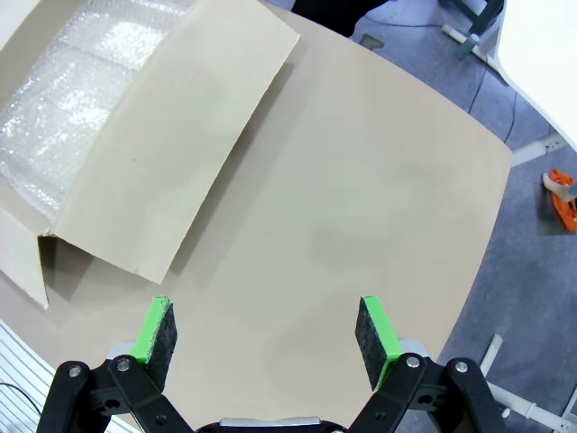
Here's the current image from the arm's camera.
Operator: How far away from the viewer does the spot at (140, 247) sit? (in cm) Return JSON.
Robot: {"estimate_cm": 31.1}
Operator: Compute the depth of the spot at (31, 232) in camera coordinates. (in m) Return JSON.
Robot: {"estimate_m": 0.249}
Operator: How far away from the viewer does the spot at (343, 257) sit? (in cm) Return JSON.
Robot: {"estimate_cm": 37.5}
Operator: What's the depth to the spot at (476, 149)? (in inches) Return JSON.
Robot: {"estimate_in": 16.2}
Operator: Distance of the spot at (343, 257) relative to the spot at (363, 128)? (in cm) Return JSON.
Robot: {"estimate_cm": 16.5}
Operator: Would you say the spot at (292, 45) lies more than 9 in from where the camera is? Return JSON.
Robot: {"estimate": true}
